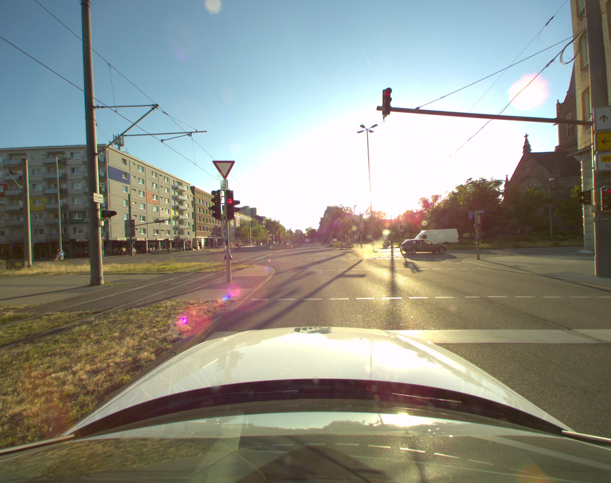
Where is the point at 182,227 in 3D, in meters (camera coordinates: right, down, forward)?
(-36.68, -3.52, 65.83)

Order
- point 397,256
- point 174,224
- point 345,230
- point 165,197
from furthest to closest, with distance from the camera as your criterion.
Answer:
point 174,224 → point 165,197 → point 345,230 → point 397,256

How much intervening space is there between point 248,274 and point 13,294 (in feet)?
24.8

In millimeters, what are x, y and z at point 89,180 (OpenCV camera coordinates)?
(-8571, -2310, 8893)

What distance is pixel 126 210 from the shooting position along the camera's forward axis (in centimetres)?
4725

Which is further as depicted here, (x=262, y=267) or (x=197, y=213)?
(x=197, y=213)

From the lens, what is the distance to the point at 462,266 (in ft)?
42.2

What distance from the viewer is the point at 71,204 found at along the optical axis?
43.2m

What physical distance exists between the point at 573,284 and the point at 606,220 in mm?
65596

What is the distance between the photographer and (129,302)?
6.36 metres

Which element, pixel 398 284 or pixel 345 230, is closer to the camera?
pixel 398 284

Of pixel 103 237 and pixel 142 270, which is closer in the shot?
pixel 142 270

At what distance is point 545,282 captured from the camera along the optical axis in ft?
25.9

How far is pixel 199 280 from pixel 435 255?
738 inches

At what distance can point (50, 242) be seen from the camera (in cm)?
4332

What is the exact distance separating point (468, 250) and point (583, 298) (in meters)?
21.7

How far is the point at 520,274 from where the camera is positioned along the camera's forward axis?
976 centimetres

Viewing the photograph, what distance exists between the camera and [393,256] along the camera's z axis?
20136 mm

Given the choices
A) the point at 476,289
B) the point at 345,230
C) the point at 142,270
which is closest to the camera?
the point at 476,289

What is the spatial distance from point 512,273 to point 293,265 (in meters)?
10.9

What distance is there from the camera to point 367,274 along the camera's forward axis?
1004 centimetres

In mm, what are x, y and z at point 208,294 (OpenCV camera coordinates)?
(-2932, 1554, 6612)

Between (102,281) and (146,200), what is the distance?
178 feet
